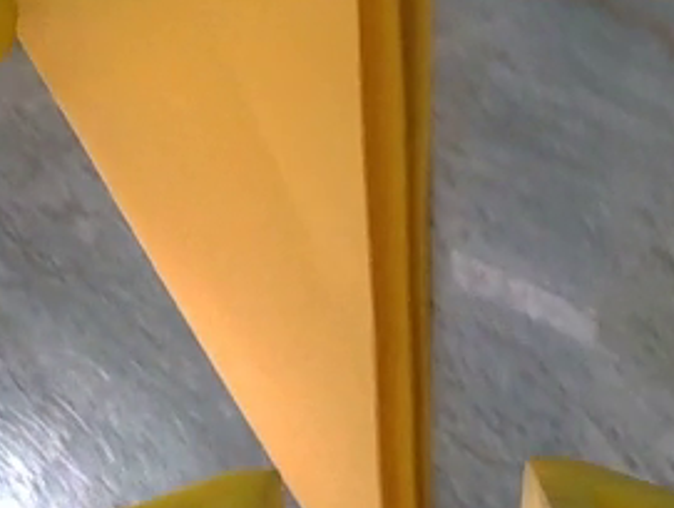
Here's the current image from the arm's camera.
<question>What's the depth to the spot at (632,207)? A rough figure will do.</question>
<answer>The depth is 0.11 m.</answer>
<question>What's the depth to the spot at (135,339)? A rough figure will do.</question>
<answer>The depth is 0.17 m.</answer>
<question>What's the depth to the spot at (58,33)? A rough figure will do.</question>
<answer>The depth is 0.16 m.</answer>
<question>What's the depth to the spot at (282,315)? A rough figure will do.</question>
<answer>The depth is 0.14 m.</answer>
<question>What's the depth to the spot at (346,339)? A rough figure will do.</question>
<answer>The depth is 0.14 m.</answer>
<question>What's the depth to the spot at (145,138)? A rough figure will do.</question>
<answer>The depth is 0.15 m.</answer>
